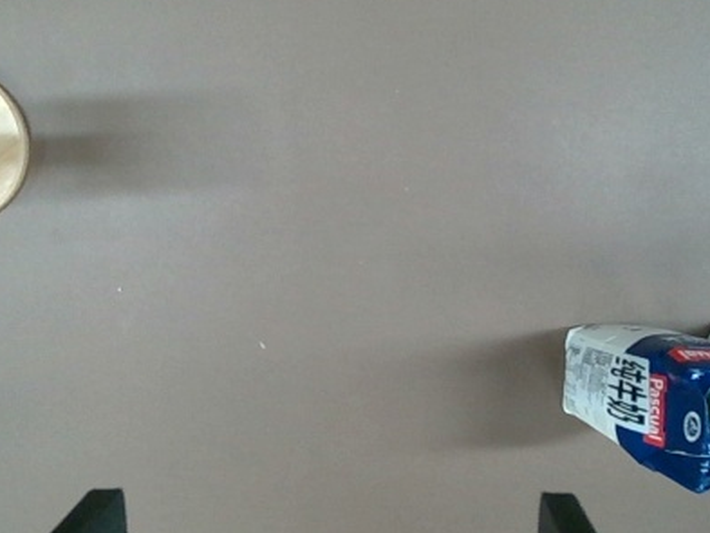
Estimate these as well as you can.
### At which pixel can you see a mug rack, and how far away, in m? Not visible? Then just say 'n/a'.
n/a

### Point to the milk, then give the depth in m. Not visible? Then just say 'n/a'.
(662, 409), 0.437 m

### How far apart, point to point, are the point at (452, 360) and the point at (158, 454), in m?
0.255

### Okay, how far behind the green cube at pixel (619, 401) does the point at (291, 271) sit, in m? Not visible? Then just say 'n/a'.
n/a

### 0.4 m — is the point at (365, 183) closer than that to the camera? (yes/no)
No.

